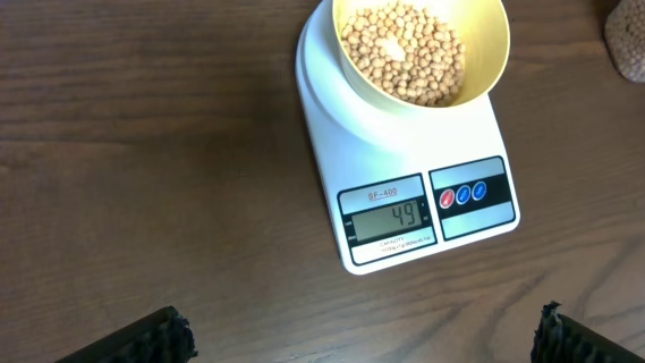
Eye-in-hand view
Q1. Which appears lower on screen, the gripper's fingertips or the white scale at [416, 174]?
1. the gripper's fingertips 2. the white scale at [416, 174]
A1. 1

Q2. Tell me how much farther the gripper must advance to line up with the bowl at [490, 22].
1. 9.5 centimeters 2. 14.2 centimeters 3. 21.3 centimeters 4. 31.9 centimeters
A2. 3

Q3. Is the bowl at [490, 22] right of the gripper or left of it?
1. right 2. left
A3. 1

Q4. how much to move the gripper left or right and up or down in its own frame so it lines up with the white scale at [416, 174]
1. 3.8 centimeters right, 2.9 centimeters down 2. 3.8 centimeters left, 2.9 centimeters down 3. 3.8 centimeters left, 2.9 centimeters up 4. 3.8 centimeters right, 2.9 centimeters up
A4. 1

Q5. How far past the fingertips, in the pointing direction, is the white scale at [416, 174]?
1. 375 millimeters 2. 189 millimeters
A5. 2

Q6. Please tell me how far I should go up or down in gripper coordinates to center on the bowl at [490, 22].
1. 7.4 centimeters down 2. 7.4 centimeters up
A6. 2

